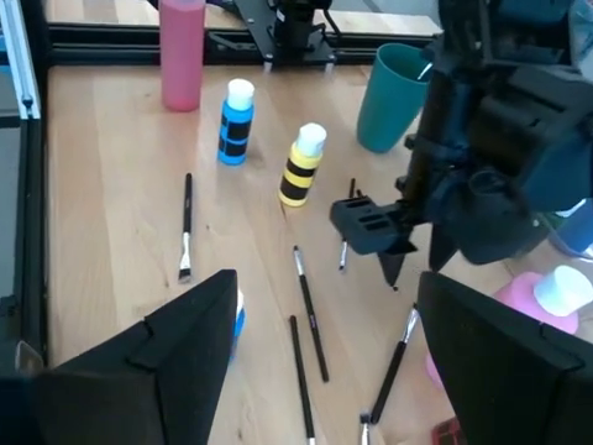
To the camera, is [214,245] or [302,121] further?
[302,121]

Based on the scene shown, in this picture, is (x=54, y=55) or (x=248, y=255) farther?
(x=54, y=55)

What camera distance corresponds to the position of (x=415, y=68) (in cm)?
50.9

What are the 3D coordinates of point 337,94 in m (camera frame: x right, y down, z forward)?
(0.064, -0.199, 0.623)

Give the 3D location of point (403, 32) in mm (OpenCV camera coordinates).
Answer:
(213, -378, 795)

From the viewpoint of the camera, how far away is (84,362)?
0.198 ft

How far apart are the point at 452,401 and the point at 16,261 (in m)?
0.38

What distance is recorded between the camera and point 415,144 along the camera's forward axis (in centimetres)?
32.5

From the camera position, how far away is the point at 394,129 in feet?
1.70

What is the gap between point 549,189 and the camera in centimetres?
24.1

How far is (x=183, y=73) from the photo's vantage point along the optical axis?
479 mm

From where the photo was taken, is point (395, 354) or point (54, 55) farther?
point (54, 55)

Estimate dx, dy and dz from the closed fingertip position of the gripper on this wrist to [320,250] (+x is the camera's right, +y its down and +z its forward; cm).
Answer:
(1.6, 1.2, 32.5)

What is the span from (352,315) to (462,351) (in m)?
0.32

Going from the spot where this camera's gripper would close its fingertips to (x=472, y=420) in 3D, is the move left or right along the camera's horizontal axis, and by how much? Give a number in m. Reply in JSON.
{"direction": "right", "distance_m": 0.026}

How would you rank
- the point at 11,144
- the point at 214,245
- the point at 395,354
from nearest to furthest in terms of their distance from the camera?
1. the point at 395,354
2. the point at 214,245
3. the point at 11,144

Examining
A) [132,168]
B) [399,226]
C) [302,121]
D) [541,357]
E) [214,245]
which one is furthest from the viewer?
[302,121]

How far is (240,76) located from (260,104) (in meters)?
0.07

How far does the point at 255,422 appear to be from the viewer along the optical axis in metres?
0.32

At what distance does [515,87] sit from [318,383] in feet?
0.89

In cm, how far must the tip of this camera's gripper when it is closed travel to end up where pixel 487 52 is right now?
20.9

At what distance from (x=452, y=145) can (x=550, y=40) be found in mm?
91

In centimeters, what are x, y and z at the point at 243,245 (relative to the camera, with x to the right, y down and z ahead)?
(-5.4, 2.3, 41.6)

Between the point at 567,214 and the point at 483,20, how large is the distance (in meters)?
0.28

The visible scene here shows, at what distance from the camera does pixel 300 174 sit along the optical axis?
0.42 metres

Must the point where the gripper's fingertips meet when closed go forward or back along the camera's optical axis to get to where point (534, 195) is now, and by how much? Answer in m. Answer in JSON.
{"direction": "forward", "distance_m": 0.131}

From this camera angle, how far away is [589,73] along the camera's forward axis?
117.82 inches
